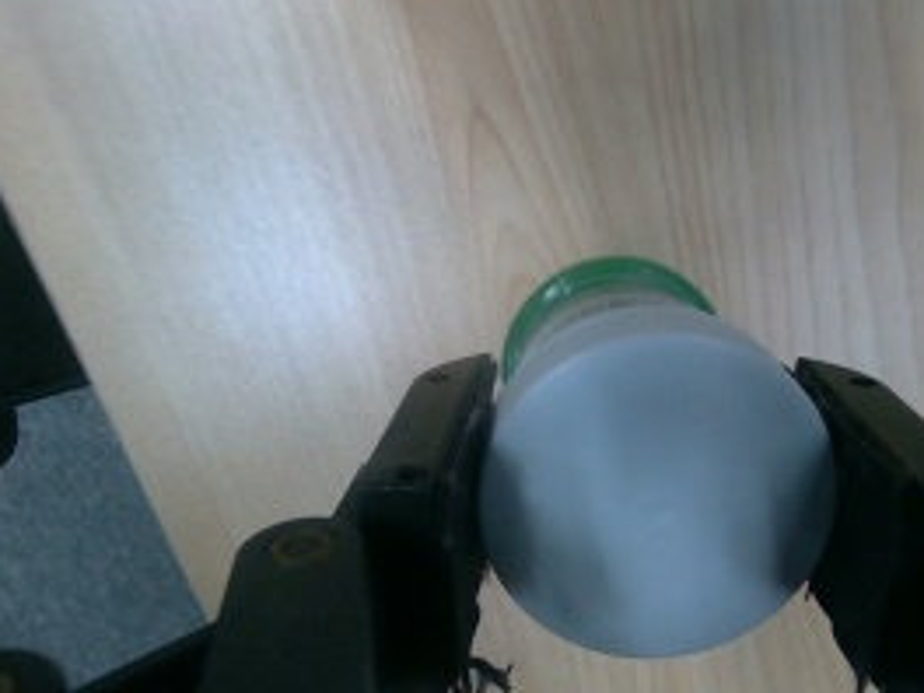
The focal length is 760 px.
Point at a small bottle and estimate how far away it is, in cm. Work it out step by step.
Pixel: (656, 484)
Edge pixels: (493, 432), (831, 494)
Apparent size = √((831 - 493)² + (494 - 432)²) = 344 px
True size ≈ 4.0 cm
Depth = focal length × true size / apparent size = 760 × 4.0 / 344 = 8.8 cm
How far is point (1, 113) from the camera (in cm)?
19.0
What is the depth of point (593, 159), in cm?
20.5
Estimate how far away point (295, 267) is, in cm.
20.7
